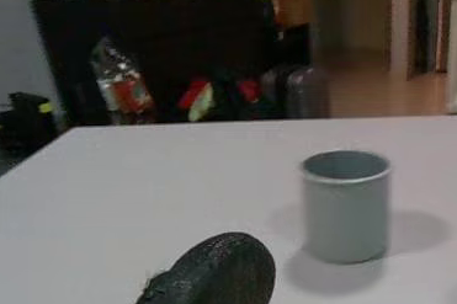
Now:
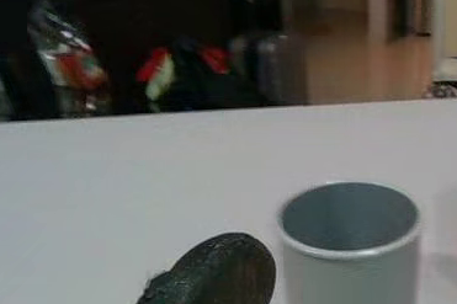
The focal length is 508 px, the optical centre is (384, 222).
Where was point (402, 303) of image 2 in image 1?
[382, 229]
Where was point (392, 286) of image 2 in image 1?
[374, 214]
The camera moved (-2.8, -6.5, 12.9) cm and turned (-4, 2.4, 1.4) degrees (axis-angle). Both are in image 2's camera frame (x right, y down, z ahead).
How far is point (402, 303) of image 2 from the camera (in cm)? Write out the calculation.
Same point in image 1: (382, 229)
Lens distortion: small
With the camera's turn undone = (382, 229) rotated by (4, -2.4, -1.4) degrees = (360, 194)
Parallax in y = 194 - 303 = -109 px
Pixels from centre = 194 - 222 = -28 px
Depth = (focal length * move down - pixels from centre * move ahead) / parallax = (508 * (-6.5) - (-28) * 12.9) / (-109) = (-3302 - (-361.2)) / (-109) = -2940.8 / (-109) = 27.0 cm
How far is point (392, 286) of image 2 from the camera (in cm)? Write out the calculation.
Same point in image 1: (374, 214)
Lens distortion: small
With the camera's turn undone = (374, 214) rotated by (4, -2.4, -1.4) degrees = (352, 179)
Parallax in y = 179 - 286 = -107 px
Pixels from centre = 179 - 222 = -43 px
Depth = (focal length * move down - pixels from centre * move ahead) / parallax = (508 * (-6.5) - (-43) * 12.9) / (-107) = (-3302 - (-554.7)) / (-107) = -2747.3 / (-107) = 25.7 cm
